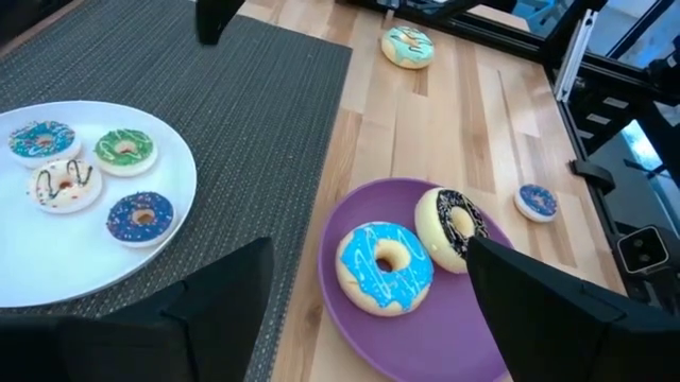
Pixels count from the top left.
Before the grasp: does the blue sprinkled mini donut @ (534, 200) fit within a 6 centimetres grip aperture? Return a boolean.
True
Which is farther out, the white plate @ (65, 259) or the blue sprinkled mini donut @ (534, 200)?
blue sprinkled mini donut
